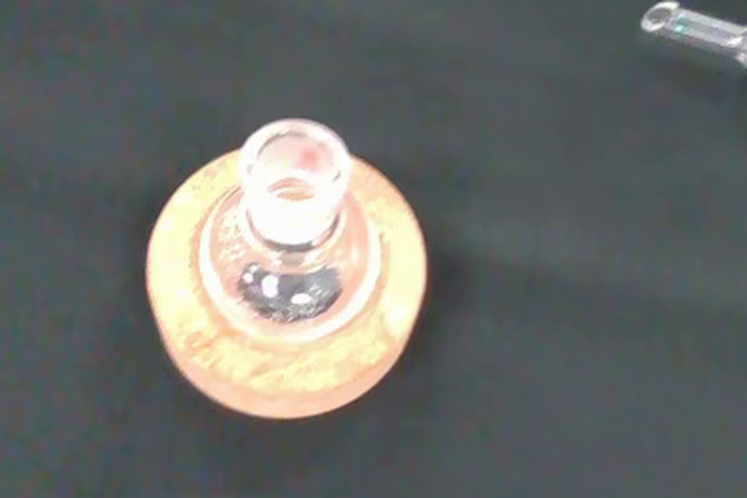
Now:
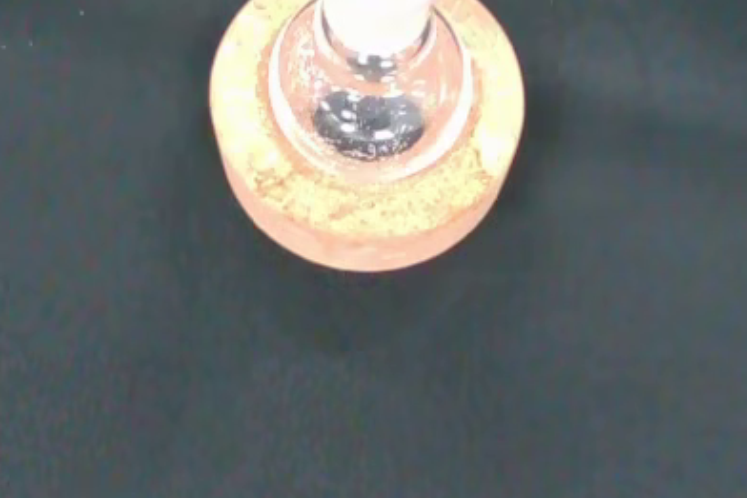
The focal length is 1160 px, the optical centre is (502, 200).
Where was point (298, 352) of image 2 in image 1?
[219, 491]
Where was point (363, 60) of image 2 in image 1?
[280, 244]
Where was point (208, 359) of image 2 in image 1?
out of view
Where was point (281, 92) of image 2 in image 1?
[210, 263]
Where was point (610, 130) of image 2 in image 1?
[504, 290]
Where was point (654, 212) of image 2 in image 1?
[540, 363]
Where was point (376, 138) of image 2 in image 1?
[294, 302]
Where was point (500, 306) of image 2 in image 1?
[401, 448]
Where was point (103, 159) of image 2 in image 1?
[52, 316]
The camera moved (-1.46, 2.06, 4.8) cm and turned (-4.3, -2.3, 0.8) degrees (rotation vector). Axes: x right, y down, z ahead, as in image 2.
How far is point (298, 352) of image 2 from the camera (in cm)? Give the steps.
In image 1: (219, 491)
Lens distortion: small
Corrected for the turn = (219, 491) rotated by (4.3, 2.3, -0.8) degrees = (275, 401)
Disparity in y = 401 - 352 = 49 px
Pixels from centre = 401 - 200 = 201 px
Depth = (focal length * move down - pixels from centre * move ahead) / disparity = (1160 * 2.06 - 201 * 4.8) / 49 = (2389.6 - 964.8) / 49 = 1424.8 / 49 = 29.1 cm
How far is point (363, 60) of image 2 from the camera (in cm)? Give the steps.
In image 1: (280, 244)
Lens distortion: small
Corrected for the turn = (280, 244) rotated by (4.3, 2.3, -0.8) degrees = (328, 160)
Disparity in y = 160 - 60 = 100 px
Pixels from centre = 160 - 200 = -40 px
Depth = (focal length * move down - pixels from centre * move ahead) / disparity = (1160 * 2.06 - (-40) * 4.8) / 100 = (2389.6 - (-192)) / 100 = 2581.6 / 100 = 25.8 cm
